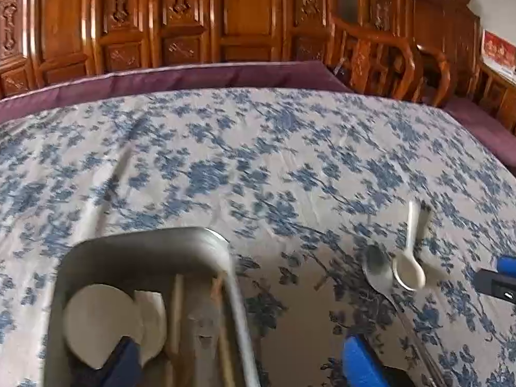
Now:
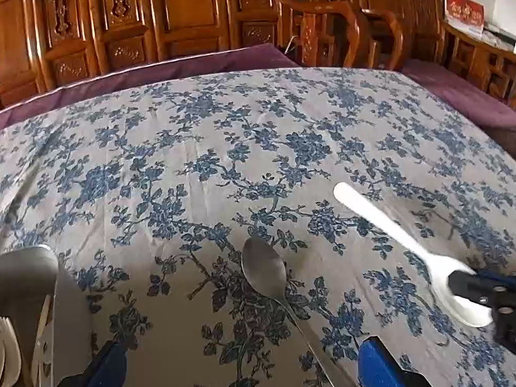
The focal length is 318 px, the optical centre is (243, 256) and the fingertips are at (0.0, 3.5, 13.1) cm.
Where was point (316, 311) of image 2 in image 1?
[408, 307]
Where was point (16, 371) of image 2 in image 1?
[158, 343]
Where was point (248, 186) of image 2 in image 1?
[346, 202]
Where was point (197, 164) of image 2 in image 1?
[298, 175]
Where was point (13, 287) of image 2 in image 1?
[151, 263]
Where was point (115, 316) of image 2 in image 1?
[252, 299]
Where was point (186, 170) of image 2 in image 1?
[289, 179]
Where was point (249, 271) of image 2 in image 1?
[368, 272]
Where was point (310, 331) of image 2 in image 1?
[406, 321]
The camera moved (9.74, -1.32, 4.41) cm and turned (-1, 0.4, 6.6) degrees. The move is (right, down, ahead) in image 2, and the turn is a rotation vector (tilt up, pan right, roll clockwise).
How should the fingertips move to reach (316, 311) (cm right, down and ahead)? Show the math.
Match in image 1: (408, 307)
Lens distortion: too large to triangulate
Depth ~ 20.5 cm
Right of the camera ~ 4.9 cm
Down from the camera ~ 3.7 cm
From the fingertips = (right, down, depth) - fingertips = (4.9, 3.7, 20.5) - (0.0, 3.5, 13.1) = (4.9, 0.2, 7.4) cm
Between the fingers? no
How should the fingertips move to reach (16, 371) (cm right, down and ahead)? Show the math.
Match in image 1: (158, 343)
Lens distortion: too large to triangulate
Depth ~ 15.9 cm
Right of the camera ~ -14.8 cm
Down from the camera ~ 7.5 cm
From the fingertips = (right, down, depth) - fingertips = (-14.8, 7.5, 15.9) - (0.0, 3.5, 13.1) = (-14.8, 4.0, 2.8) cm
Between the fingers? no
